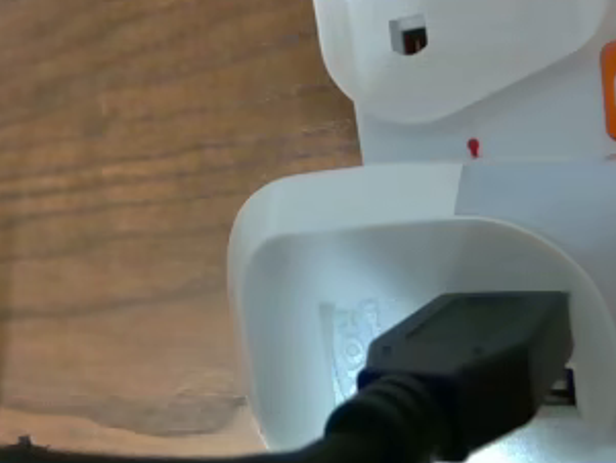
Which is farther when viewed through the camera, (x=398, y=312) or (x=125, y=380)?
(x=125, y=380)

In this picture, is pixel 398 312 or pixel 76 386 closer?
pixel 398 312

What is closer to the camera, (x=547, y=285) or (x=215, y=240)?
(x=547, y=285)

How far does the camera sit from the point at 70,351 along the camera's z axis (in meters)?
0.198

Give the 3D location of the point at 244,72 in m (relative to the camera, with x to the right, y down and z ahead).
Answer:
(-0.014, -0.037, 0.156)

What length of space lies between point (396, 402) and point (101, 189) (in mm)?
147

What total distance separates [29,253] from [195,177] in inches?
2.48

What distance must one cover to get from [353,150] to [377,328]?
6.8cm

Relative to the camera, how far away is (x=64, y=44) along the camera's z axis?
6.99 inches

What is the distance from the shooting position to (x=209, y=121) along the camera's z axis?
0.163 metres

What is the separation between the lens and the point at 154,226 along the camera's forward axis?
0.578 feet

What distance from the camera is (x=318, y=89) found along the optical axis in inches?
5.87

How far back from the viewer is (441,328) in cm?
6.7

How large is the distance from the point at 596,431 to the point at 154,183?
12.6cm

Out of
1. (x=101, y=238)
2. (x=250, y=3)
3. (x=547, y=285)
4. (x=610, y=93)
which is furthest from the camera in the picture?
(x=101, y=238)

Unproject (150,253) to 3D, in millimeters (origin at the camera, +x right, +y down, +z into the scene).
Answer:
(-41, 6, 178)

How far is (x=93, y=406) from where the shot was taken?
0.651 ft

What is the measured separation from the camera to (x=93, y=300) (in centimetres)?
19.0

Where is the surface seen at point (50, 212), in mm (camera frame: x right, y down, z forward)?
(-71, -5, 191)

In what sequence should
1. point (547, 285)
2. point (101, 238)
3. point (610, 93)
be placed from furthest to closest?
point (101, 238), point (610, 93), point (547, 285)

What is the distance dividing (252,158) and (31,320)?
9.2 centimetres

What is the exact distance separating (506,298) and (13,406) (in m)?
0.186

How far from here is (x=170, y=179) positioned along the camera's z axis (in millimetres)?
171
